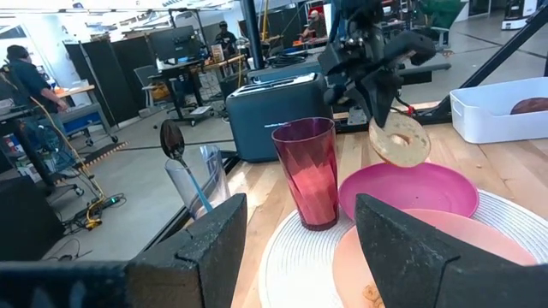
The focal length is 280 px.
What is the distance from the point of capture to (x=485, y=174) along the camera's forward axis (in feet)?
1.519

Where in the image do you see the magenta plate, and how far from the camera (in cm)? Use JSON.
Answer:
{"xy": [432, 188], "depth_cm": 44.5}

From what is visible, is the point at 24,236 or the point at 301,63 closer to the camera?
the point at 301,63

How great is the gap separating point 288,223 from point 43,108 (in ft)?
10.540

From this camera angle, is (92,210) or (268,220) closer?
(268,220)

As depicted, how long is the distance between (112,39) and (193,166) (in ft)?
17.037

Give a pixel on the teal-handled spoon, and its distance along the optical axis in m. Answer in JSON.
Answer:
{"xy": [181, 162], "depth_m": 0.416}

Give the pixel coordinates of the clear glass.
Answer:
(201, 174)

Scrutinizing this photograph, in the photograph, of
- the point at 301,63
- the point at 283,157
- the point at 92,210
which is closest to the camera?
the point at 283,157

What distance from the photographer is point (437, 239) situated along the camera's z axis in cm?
6.8

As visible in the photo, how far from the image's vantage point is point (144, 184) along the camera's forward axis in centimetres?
276.7

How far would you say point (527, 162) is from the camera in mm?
465

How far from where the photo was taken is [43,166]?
2.845 m

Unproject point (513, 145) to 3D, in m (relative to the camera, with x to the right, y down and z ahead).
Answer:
(0.449, -0.022, 0.521)

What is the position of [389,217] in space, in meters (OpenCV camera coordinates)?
(0.033, 0.018, 0.082)

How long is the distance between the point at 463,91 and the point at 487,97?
51mm

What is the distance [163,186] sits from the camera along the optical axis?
2.643 m

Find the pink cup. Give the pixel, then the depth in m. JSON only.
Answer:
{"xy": [309, 171], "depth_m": 0.379}

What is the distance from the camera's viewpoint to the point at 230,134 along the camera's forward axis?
3.555 m

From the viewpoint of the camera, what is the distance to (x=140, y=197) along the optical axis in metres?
2.524

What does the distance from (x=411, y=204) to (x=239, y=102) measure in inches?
16.26
